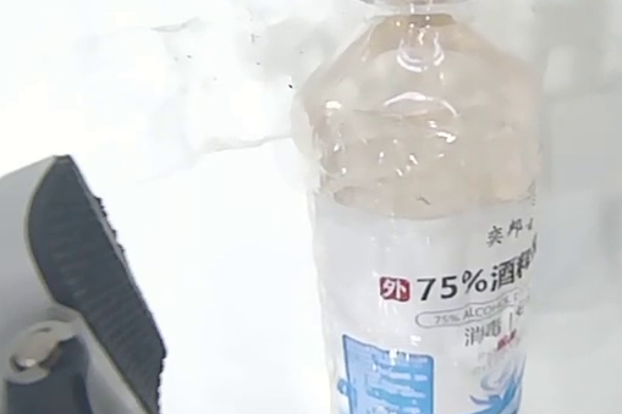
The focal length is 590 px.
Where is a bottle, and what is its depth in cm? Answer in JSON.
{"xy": [417, 128], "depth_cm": 13.2}
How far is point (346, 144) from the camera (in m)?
0.14
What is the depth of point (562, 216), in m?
0.21
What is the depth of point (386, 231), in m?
0.14
